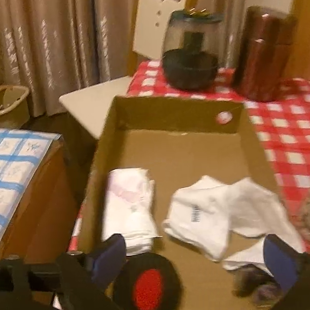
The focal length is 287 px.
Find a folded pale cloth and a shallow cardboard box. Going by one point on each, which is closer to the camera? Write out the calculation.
Folded pale cloth: at (128, 207), depth ≈ 31.3 cm
Shallow cardboard box: at (111, 141), depth ≈ 38.9 cm
Depths: 31.3 < 38.9
Closer to the camera: folded pale cloth
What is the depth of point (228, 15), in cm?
134.6
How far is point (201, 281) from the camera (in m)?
0.284
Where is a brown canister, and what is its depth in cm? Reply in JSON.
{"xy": [263, 53], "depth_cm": 52.7}
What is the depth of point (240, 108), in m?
0.454
